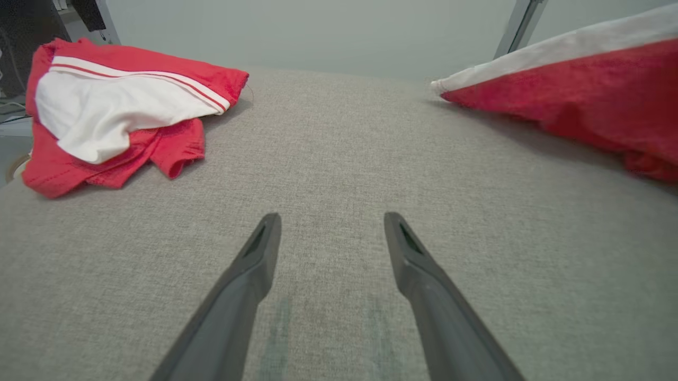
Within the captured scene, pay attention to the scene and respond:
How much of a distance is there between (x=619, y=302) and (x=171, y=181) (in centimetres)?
30.6

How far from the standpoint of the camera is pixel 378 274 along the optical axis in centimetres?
14.9

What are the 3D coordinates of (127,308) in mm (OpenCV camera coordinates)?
(-111, 56, 132)

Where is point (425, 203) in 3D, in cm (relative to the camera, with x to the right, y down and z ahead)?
(6.1, 0.1, 18.5)

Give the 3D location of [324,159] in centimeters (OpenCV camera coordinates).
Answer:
(-1.2, -3.6, 21.4)

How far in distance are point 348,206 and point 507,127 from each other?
209 millimetres

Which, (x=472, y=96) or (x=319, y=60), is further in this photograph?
(x=319, y=60)

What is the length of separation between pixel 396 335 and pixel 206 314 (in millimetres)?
100

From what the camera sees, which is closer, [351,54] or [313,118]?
[313,118]

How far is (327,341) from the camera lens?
0.128m

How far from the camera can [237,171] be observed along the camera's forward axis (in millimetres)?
200

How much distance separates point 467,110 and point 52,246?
15.02 inches

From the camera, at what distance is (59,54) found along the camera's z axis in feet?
0.714

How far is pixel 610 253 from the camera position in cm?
16.6

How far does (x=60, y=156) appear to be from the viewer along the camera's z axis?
180 millimetres

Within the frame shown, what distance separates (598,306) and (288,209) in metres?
0.197

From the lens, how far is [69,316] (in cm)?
12.8

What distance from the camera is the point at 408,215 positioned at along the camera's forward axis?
0.583 feet

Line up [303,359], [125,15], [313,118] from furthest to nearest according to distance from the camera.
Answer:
[125,15] → [313,118] → [303,359]

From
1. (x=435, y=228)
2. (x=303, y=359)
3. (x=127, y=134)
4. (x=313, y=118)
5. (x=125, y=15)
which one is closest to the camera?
(x=303, y=359)

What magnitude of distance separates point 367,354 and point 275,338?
0.046 m

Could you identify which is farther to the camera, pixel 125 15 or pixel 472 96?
pixel 125 15

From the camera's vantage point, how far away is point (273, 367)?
0.120 m
